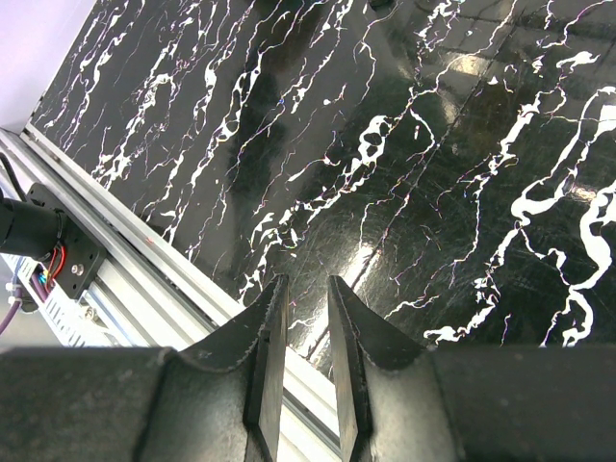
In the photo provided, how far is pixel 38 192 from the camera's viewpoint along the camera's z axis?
0.503 metres

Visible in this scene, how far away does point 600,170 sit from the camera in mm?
237

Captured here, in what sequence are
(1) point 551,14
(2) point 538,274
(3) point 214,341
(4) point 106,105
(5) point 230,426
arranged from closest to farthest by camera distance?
(5) point 230,426 < (3) point 214,341 < (2) point 538,274 < (1) point 551,14 < (4) point 106,105

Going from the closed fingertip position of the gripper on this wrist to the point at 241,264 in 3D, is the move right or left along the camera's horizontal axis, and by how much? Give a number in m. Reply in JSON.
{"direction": "left", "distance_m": 0.063}

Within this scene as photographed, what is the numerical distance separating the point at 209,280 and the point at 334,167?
15.7cm

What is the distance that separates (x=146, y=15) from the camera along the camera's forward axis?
501 mm

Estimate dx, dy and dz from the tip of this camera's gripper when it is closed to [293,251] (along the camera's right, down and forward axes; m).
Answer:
(-0.014, -0.005, 0.174)

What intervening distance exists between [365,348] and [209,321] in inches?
11.67

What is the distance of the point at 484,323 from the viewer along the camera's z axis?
24.7 cm

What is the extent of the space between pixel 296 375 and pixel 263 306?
20.9 centimetres

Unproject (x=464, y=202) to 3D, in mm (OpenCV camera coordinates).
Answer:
(109, -23, 270)

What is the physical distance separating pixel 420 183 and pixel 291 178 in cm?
11.5

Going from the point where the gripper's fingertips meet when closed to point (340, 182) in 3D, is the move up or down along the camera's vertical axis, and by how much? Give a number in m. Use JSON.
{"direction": "up", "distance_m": 0.064}

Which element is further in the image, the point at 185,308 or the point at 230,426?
the point at 185,308

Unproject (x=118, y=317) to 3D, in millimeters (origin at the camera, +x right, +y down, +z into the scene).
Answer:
(-205, 87, 398)

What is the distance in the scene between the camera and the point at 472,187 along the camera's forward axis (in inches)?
10.61

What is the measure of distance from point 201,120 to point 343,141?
0.572 feet

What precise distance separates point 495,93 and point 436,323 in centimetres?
17.4

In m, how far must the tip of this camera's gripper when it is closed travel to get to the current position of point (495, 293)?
0.159

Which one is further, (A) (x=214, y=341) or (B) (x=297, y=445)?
(B) (x=297, y=445)

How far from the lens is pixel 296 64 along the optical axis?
0.367m

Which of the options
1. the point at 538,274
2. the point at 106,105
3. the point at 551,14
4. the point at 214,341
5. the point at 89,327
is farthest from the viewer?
the point at 106,105

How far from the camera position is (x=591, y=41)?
0.255 metres

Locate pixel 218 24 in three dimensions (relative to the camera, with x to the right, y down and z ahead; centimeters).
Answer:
(-10.7, -24.3, 43.1)

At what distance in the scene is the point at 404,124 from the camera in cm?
30.3

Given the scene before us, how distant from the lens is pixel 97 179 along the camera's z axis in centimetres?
46.9

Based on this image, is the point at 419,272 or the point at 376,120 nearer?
the point at 419,272
